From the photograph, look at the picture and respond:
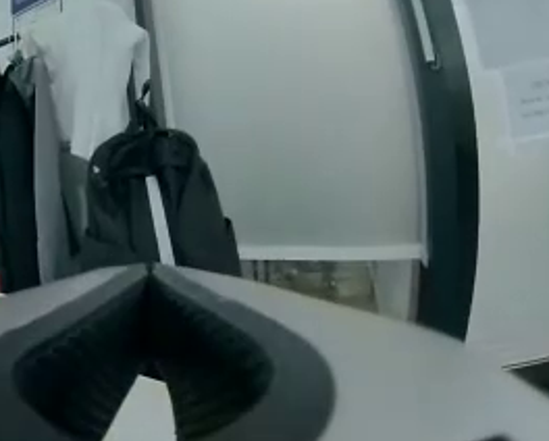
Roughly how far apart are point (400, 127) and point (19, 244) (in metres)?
1.140

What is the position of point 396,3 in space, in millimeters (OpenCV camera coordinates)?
(444, -641, 892)

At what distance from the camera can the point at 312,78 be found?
101.0 cm

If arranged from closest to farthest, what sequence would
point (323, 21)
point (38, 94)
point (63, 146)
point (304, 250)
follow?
point (38, 94), point (63, 146), point (323, 21), point (304, 250)

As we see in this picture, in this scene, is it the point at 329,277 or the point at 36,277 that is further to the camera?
the point at 329,277

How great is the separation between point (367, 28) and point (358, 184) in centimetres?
50.3

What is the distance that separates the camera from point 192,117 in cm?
111.1

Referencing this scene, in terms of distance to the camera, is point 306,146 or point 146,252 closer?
point 146,252

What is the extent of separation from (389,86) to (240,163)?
565mm

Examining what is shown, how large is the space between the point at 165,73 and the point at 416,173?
96.2 cm

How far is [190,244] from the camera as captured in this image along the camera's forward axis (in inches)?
23.44

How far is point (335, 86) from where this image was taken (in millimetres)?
1008

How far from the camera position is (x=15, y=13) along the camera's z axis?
0.708 meters

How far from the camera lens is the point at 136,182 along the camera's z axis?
63.0cm

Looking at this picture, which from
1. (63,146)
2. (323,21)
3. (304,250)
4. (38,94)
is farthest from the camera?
(304,250)

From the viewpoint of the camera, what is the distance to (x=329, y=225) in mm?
1167

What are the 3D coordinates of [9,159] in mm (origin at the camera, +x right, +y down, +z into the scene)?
(-614, -109, 557)

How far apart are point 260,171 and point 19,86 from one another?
0.835 m

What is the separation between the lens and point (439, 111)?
93.6 cm

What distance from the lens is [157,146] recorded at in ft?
2.109

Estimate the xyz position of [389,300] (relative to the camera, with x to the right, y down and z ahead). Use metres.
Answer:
(0.431, 0.302, 1.275)

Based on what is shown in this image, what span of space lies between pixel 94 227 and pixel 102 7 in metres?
0.557
